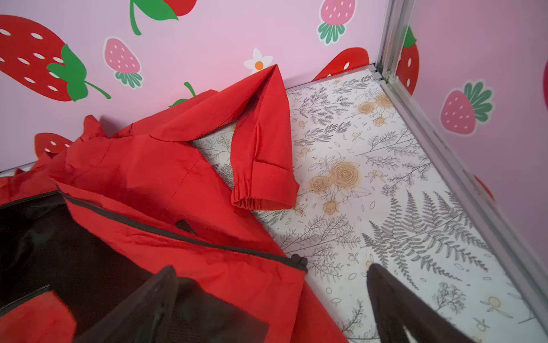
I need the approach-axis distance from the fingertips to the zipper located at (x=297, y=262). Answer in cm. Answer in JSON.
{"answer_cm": 8.6}

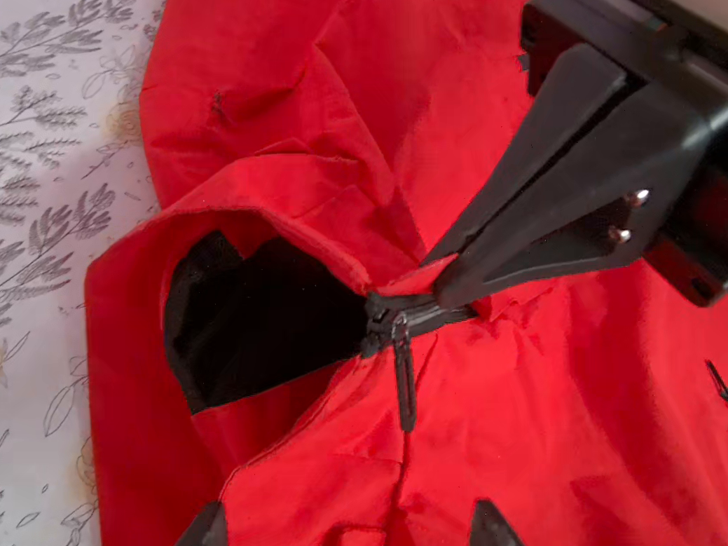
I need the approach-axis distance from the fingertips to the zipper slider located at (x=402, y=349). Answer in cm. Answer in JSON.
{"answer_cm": 5.5}

